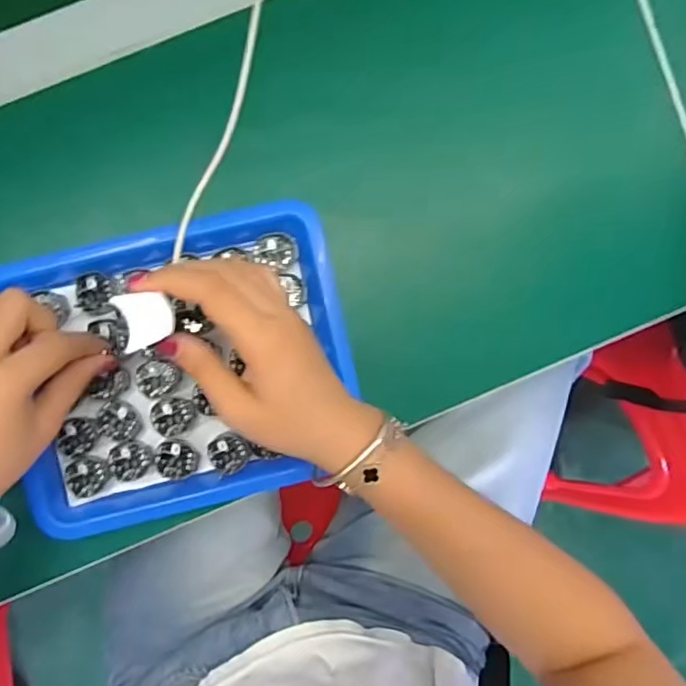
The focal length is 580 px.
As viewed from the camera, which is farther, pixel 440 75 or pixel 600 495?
pixel 600 495

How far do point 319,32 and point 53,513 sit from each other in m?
0.371

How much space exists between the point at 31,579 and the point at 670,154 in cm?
51.6

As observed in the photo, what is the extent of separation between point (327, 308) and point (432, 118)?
18.1 centimetres

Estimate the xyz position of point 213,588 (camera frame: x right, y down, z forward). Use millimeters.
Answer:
(-110, 205, 453)

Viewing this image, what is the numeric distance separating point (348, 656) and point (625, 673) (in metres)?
0.174

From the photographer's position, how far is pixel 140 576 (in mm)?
444

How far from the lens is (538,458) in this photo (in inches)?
21.28

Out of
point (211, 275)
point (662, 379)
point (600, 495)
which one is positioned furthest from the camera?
point (600, 495)

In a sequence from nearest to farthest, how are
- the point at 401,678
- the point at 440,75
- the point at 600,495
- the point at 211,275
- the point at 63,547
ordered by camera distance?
1. the point at 211,275
2. the point at 63,547
3. the point at 401,678
4. the point at 440,75
5. the point at 600,495

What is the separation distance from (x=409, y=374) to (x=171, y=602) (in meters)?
0.270

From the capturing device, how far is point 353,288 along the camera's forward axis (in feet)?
1.577

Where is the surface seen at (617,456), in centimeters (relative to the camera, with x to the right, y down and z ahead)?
(47.5, 21.3, 113.0)

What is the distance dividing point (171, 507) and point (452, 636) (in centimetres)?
29.1

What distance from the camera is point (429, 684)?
1.387ft

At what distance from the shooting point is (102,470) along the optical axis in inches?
13.64

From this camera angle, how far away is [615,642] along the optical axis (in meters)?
0.323

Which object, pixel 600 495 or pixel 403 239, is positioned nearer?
pixel 403 239

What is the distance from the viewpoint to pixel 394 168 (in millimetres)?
470

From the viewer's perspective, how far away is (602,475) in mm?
1145

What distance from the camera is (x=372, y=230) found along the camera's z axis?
1.569 ft

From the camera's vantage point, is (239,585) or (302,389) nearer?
(302,389)

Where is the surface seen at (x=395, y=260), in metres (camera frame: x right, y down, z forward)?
(0.036, -0.063, 0.484)
